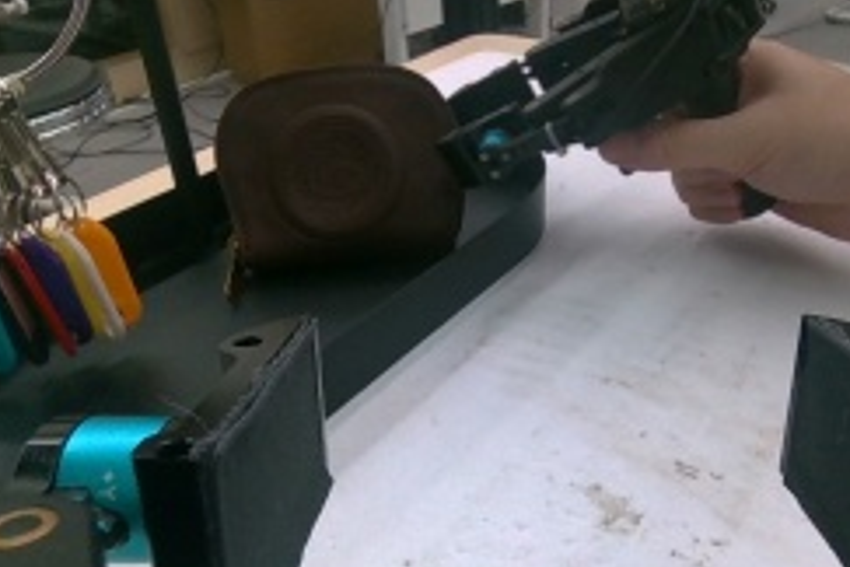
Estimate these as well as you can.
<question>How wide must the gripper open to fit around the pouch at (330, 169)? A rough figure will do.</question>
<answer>10 centimetres or so.</answer>
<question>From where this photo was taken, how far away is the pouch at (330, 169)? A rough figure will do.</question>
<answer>32 centimetres, roughly.</answer>
